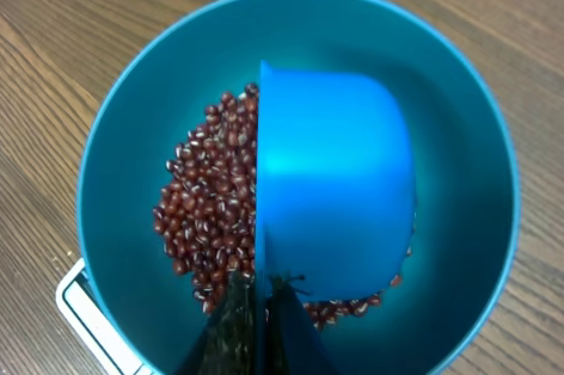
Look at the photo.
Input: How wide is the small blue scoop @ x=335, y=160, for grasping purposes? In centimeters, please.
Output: 4.5 centimeters
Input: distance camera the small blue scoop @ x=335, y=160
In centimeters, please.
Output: 10.5 centimeters
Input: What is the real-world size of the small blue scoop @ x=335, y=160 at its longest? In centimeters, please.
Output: 7.1 centimeters
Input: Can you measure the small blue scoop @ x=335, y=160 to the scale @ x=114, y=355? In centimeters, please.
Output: 19.6 centimeters
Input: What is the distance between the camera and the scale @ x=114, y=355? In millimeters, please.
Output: 223 millimeters
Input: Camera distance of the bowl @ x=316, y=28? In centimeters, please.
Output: 18.2 centimeters
